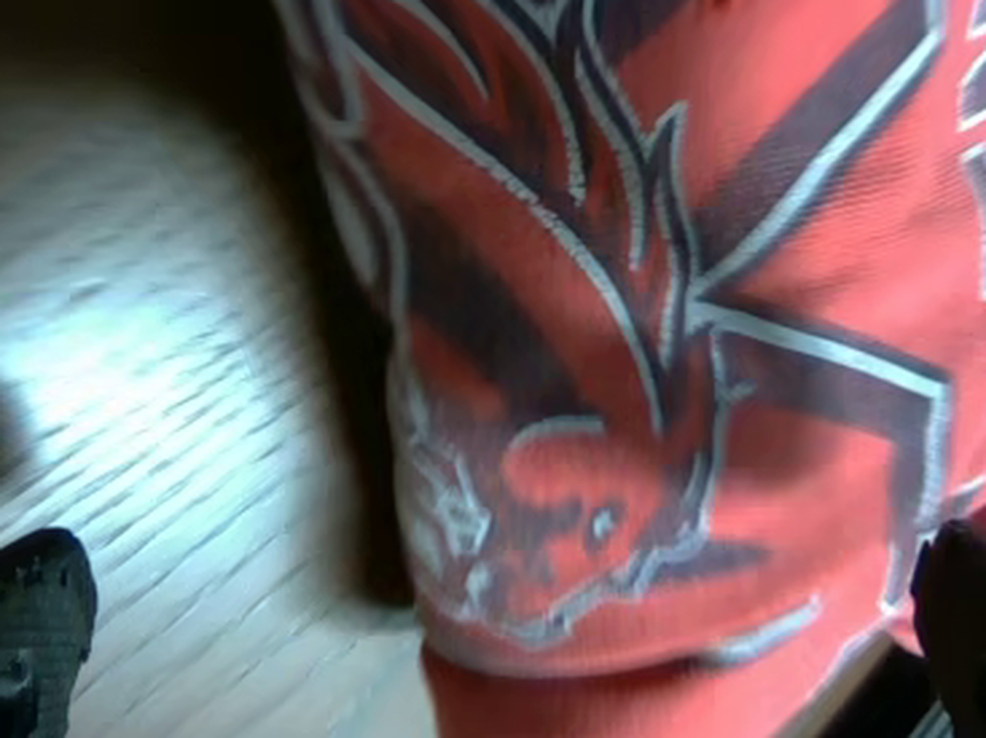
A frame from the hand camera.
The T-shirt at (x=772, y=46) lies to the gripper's right.
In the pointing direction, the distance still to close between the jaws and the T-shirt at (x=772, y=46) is 12mm.
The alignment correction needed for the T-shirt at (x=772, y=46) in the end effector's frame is 26mm to the right and 54mm up.
